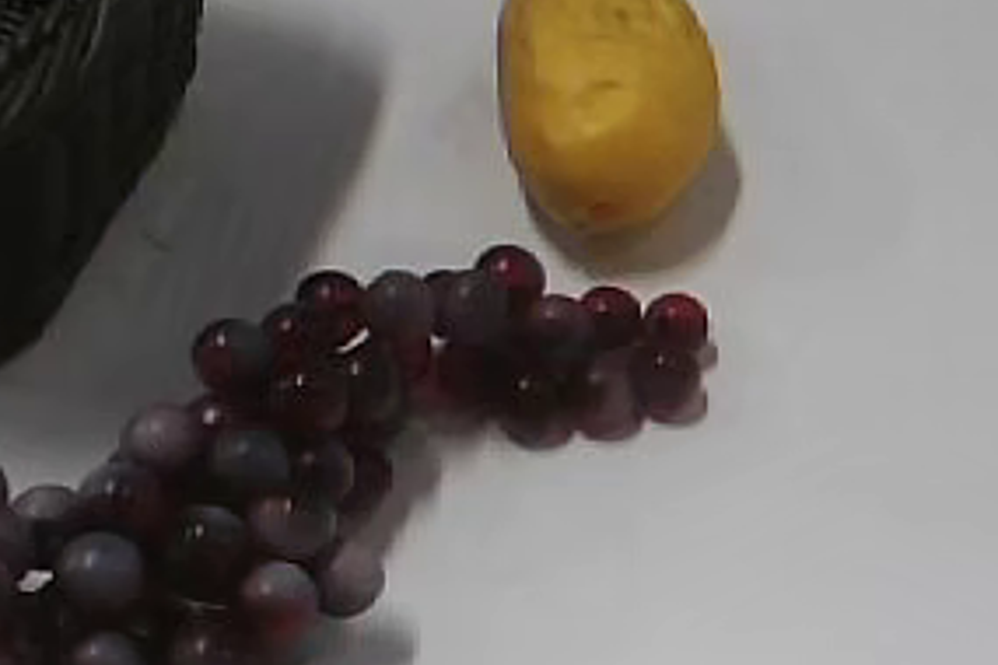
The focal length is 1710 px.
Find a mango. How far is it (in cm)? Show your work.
Position in the image: (607, 82)
Endpoints: (501, 93), (714, 51)
Size in the image = sqrt((714 - 501)^2 + (93 - 51)^2) = 217 px
True size ≈ 6.1 cm
Distance from the camera = focal length * true size / size in the image = 1710 * 6.1 / 217 = 48.1 cm
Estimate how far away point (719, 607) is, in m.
0.411
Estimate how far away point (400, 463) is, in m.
0.431
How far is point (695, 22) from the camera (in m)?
0.488
